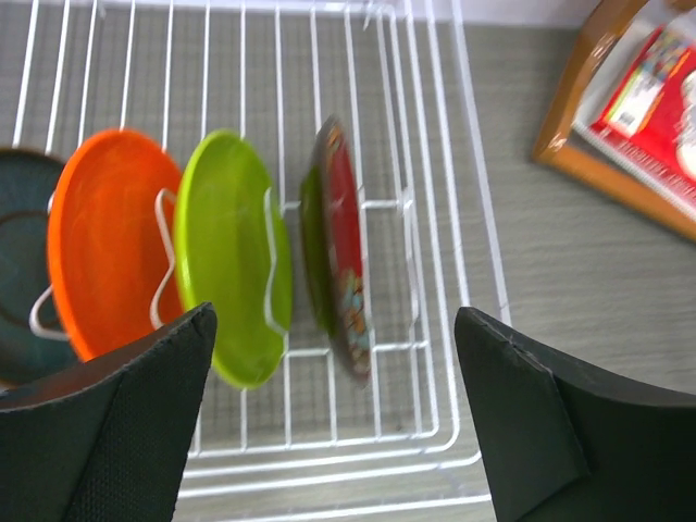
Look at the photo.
Is it true that the part of the orange plate at (107, 258) is anywhere but the right half of the image?
yes
Which direction in the camera image, right or left, would you advise sending the gripper so it ends up nearer the red-and-white pack at (646, 122)?
right
